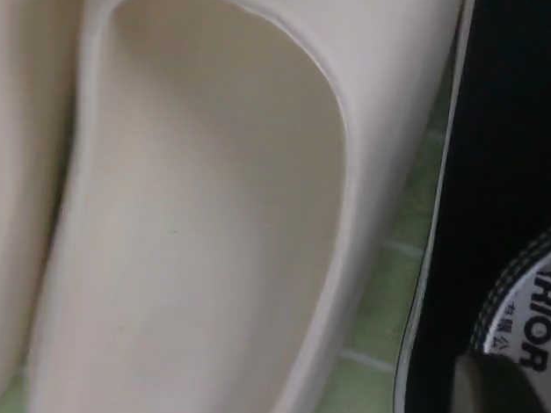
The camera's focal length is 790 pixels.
Can you tell how far the spot at (417, 128) is from the camera (m)? Number only.
=> 0.247
Looking at this photo, would you say the spot at (389, 336) is nearer to the camera than the spot at (363, 97)? Answer yes or no.
=> No
What's the depth of the spot at (297, 368) in this frame (m)? Number only.
=> 0.233
In this image, is the spot at (37, 147) over 0.5 m away from the camera? Answer yes or no.
=> No
I need the actual distance from the spot at (104, 160) to the spot at (363, 97), not the on-screen one. [m] Number only.
=> 0.081
Camera distance of the spot at (364, 278) (m)? Number only.
=> 0.245
